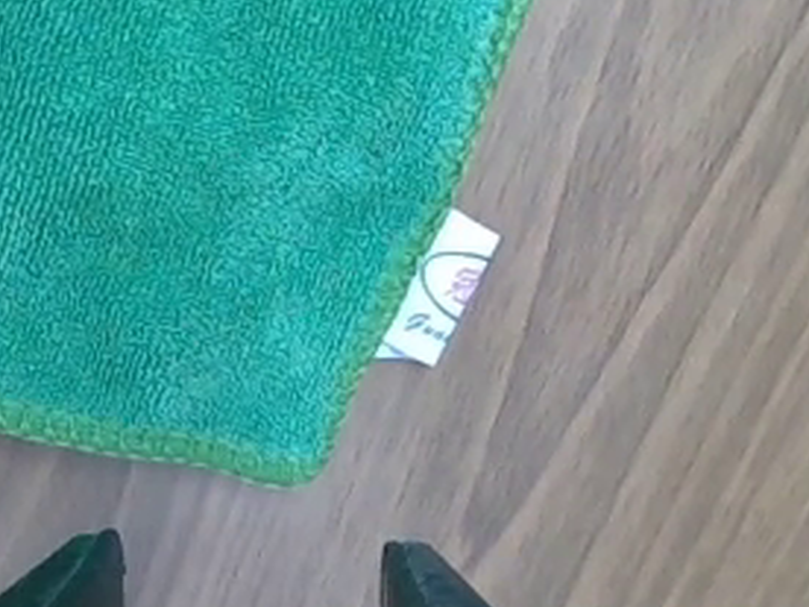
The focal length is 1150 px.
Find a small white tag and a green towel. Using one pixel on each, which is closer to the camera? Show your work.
Small white tag: at (452, 268), depth ≈ 19.0 cm
Green towel: at (10, 71), depth ≈ 16.1 cm
Depths: 16.1 < 19.0
Closer to the camera: green towel
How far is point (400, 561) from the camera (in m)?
0.133
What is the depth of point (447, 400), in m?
0.199
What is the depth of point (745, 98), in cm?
19.0
